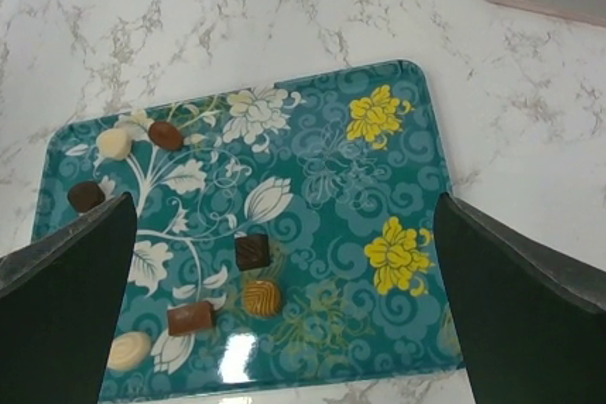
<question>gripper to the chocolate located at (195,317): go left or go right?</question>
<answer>left</answer>
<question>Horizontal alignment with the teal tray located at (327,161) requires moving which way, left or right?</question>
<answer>right</answer>
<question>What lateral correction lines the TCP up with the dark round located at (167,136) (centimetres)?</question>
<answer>left 11.0cm</answer>
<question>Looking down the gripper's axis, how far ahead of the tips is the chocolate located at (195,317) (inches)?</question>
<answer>about 3.5in</answer>
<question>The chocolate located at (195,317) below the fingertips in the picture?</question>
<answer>yes</answer>
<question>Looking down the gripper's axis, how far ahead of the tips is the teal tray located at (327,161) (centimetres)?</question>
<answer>about 21.5cm</answer>
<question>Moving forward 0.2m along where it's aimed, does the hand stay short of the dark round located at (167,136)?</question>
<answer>yes</answer>
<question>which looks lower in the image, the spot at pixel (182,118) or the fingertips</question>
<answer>the fingertips</answer>
